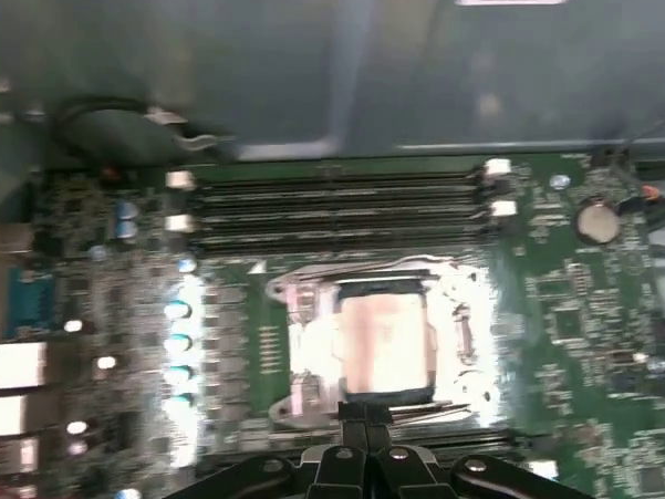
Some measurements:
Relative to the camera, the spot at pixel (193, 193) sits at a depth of 20.5 cm.
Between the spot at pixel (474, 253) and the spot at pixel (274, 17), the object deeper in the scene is the spot at pixel (474, 253).
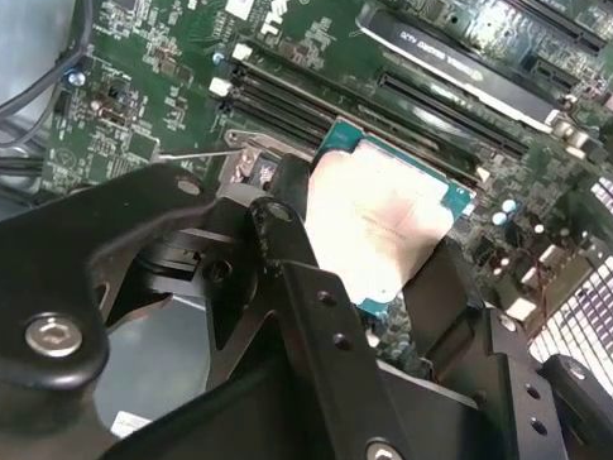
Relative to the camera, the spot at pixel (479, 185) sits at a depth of 28.4 cm.
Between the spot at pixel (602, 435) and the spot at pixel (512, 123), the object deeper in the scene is the spot at pixel (512, 123).
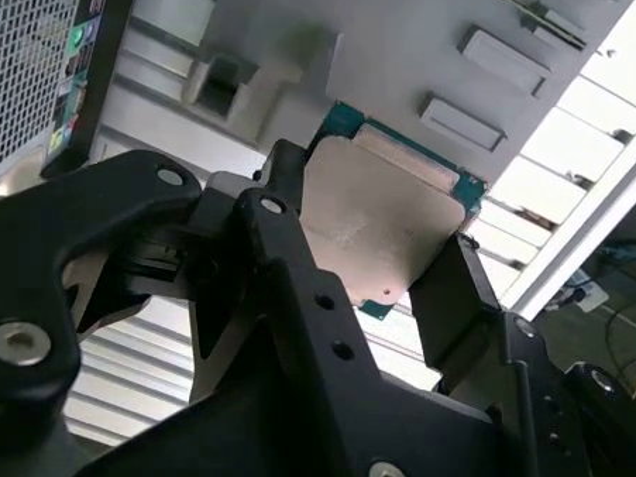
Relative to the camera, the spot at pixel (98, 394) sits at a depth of 53.8 cm.
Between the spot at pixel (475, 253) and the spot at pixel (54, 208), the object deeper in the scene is the spot at pixel (475, 253).
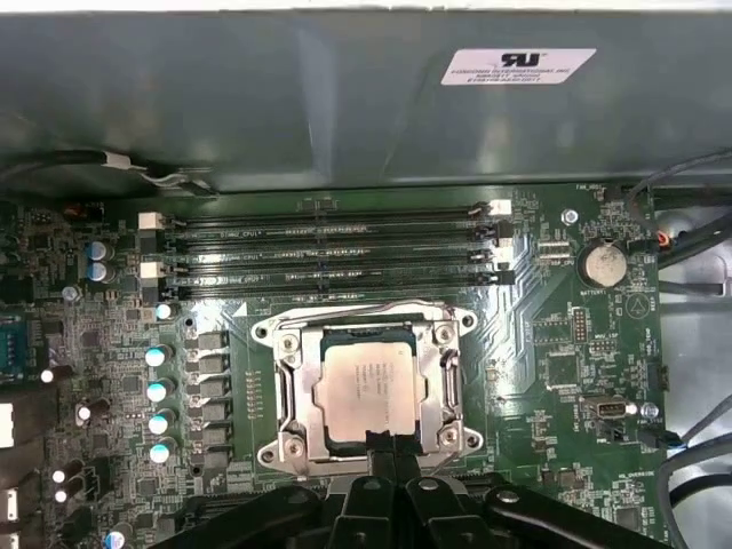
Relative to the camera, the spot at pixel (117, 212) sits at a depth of 20.3 cm.
